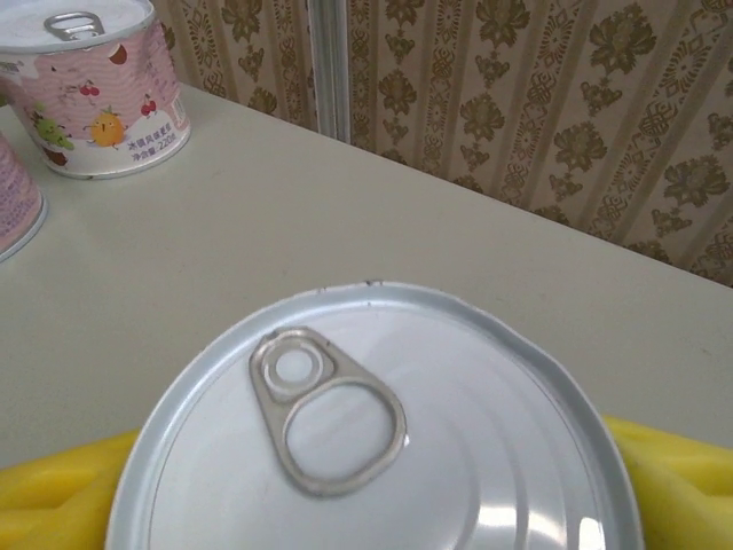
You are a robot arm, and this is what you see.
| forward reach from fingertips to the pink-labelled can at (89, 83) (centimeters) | 13 |
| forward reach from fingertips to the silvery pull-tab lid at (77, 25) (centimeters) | 14 |
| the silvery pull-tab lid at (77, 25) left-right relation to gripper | left |
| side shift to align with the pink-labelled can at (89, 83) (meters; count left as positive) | +0.12 |
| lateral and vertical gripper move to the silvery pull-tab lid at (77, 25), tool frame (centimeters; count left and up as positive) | [+13, +9] |
